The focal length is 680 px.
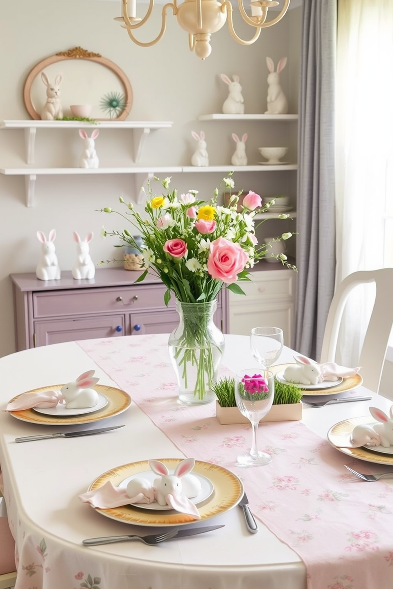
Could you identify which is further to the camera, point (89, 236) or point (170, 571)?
point (89, 236)

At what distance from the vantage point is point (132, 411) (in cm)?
174

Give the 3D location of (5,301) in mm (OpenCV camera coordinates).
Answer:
(-1095, 38, 3907)

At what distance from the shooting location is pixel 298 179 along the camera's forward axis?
395 cm

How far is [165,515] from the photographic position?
3.83 feet

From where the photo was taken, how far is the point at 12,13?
3.70 metres

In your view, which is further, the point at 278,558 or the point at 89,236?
the point at 89,236

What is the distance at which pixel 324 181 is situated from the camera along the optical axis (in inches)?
144

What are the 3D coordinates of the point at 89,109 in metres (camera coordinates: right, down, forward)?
(-0.59, -1.02, 3.75)

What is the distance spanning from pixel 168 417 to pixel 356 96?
231 cm

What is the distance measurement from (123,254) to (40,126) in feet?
2.90

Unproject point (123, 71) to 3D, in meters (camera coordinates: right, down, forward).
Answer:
(-0.42, -1.28, 3.93)

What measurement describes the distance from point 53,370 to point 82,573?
107cm

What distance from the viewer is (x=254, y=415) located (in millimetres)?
1368

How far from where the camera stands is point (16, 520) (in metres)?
1.28

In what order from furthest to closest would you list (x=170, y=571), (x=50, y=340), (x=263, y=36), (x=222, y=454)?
(x=263, y=36), (x=50, y=340), (x=222, y=454), (x=170, y=571)

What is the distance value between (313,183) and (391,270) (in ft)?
5.34

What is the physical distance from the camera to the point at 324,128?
3.61 metres

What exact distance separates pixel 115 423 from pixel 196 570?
2.18 ft

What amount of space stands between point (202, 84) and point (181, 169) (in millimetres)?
599

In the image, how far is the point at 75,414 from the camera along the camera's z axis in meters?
1.64

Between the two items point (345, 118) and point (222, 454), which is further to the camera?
point (345, 118)

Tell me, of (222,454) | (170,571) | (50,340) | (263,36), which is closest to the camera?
(170,571)
